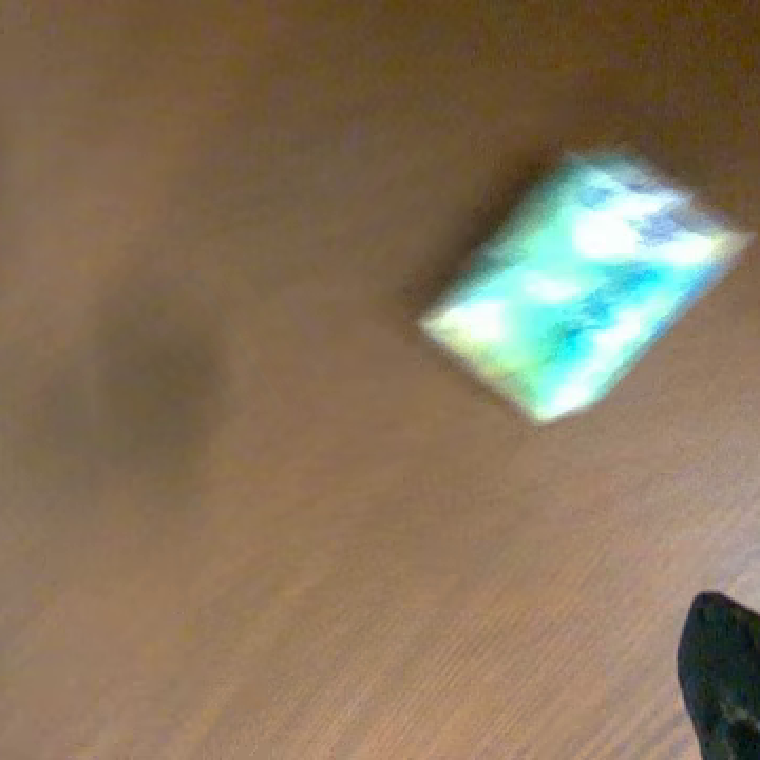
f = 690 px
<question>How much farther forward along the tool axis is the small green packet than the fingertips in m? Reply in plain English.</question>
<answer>Looking down the gripper's axis, the fingertips are behind the small green packet by 0.148 meters.</answer>
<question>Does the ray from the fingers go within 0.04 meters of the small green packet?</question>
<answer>nope</answer>
